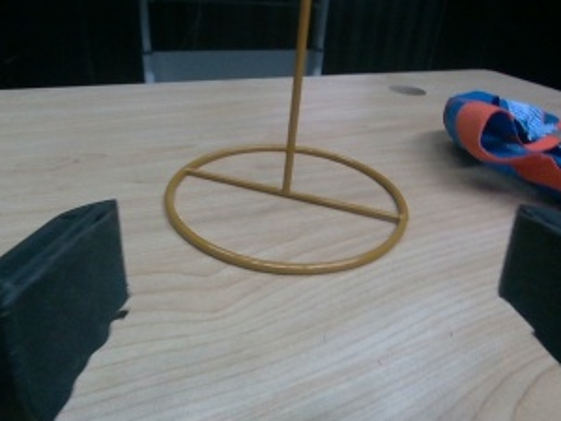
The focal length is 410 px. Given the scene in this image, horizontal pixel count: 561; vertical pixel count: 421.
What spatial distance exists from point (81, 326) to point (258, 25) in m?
1.917

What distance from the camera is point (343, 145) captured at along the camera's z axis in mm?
366

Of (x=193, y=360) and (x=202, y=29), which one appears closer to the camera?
(x=193, y=360)

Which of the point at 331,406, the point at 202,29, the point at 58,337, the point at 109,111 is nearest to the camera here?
the point at 58,337

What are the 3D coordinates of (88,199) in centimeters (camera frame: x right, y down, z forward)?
(-12.3, -0.7, 25.6)

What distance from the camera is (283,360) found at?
0.164m

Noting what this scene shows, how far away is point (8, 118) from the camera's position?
362 mm

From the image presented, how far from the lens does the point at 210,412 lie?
5.61 inches

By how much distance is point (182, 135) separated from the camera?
0.356 m

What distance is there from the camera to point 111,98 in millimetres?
433

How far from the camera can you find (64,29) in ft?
4.607

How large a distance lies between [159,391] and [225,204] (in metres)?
0.135

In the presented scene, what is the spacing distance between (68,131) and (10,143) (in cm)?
4.5

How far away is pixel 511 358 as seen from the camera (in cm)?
17.4

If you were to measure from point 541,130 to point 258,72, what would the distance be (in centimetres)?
155.2

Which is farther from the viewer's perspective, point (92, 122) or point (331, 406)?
point (92, 122)

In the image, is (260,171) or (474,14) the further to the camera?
(474,14)

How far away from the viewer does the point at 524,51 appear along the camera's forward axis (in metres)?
1.374

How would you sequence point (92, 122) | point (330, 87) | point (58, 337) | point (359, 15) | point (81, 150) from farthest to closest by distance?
1. point (359, 15)
2. point (330, 87)
3. point (92, 122)
4. point (81, 150)
5. point (58, 337)

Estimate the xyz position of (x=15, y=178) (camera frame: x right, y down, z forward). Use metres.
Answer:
(-0.180, -0.022, 0.270)

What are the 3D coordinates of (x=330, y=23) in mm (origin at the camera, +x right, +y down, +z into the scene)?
(268, -1015, 2182)

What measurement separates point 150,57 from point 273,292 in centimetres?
160.0

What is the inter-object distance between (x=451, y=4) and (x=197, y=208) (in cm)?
155.5
